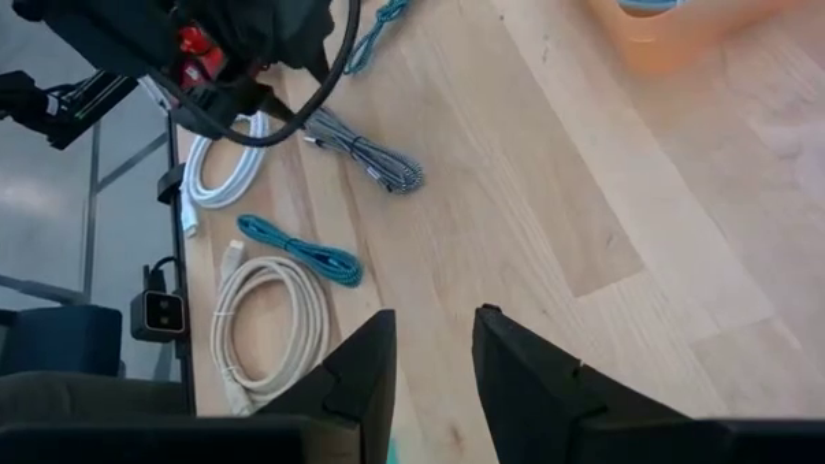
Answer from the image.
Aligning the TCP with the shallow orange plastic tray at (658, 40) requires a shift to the right.
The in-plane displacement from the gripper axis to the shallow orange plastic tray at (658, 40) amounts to 16 centimeters to the right and 8 centimeters up.
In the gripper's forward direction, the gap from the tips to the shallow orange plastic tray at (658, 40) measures 22 centimeters.
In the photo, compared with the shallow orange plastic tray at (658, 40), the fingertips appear lower.
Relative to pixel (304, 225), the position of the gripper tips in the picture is lower.
